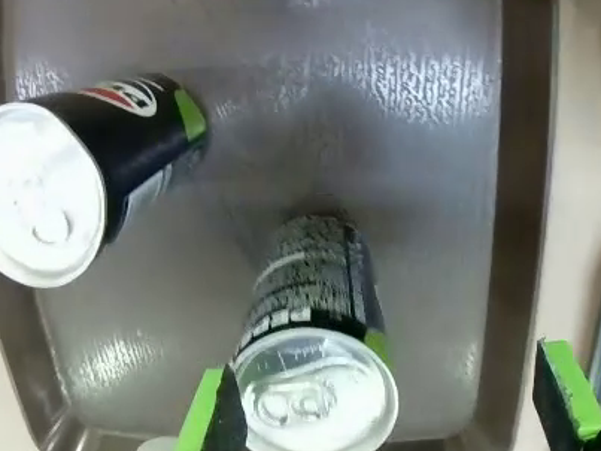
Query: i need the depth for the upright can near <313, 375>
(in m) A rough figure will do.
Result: 0.15 metres
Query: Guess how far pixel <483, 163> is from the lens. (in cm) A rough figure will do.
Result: 25 centimetres
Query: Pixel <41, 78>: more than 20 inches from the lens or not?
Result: no
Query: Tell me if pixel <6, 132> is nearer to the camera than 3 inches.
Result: no
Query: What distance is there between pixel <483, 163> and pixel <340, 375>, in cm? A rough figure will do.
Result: 15 centimetres
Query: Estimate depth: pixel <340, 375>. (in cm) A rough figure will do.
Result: 15 centimetres
